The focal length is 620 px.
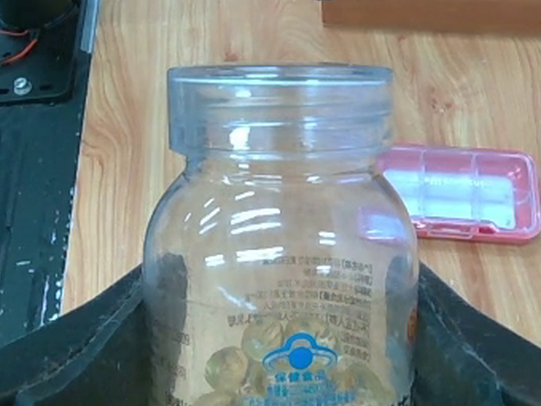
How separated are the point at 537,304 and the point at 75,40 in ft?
1.345

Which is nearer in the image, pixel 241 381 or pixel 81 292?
pixel 241 381

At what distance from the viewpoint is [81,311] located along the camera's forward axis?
0.107 meters

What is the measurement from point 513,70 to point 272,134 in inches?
17.18

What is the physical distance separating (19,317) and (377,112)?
1.203 ft

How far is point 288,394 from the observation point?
9.3 cm

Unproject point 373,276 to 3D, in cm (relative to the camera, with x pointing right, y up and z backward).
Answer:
(1.6, -1.1, -9.5)

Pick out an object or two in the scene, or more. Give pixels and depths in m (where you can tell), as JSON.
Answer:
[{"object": "clear uncapped pill bottle", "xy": [284, 336]}, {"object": "pink case", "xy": [462, 193], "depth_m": 0.410}]

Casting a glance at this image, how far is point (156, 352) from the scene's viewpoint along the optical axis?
4.20 inches

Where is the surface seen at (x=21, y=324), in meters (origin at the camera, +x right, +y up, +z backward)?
(-0.157, -0.076, -0.402)

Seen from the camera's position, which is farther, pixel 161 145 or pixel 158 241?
pixel 161 145

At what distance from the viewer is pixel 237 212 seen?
0.093 m

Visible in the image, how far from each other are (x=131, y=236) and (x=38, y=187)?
0.084 m

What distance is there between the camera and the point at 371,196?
9.7cm

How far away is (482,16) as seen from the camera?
0.481 m

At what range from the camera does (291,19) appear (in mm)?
524

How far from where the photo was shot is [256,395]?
0.093 metres

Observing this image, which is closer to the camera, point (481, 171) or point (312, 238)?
point (312, 238)
